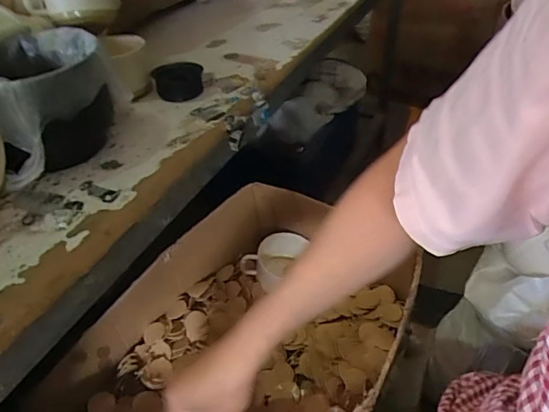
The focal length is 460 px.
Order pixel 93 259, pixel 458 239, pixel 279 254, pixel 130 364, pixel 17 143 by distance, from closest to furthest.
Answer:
1. pixel 458 239
2. pixel 93 259
3. pixel 17 143
4. pixel 130 364
5. pixel 279 254

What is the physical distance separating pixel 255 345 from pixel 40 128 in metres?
0.288

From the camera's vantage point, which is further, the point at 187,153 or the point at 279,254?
the point at 279,254

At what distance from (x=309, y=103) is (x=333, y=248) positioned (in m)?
1.008

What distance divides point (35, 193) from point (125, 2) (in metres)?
0.677

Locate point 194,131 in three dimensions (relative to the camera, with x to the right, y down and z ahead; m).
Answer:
(-0.098, -0.090, 0.559)

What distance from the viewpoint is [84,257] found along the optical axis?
39.6 cm

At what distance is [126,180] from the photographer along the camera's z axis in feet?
1.575

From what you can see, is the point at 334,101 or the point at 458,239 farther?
the point at 334,101

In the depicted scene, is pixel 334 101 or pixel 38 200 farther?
pixel 334 101

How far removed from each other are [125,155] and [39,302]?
21.8 centimetres

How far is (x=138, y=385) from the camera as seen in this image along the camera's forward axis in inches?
22.76

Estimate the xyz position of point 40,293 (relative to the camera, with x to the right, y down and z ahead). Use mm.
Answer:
(-180, 68, 356)

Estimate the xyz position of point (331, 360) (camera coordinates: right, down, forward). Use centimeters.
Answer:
(7.4, 19.8, 59.1)

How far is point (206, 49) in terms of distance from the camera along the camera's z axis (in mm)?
782

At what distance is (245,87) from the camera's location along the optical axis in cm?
65.6

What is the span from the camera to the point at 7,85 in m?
0.419

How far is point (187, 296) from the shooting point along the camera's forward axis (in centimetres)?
65.8

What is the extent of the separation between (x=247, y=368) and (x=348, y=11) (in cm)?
79.4

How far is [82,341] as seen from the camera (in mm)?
523

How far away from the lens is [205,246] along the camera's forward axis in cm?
68.5

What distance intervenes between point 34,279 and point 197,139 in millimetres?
245

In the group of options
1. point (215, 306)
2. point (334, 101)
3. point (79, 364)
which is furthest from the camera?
point (334, 101)
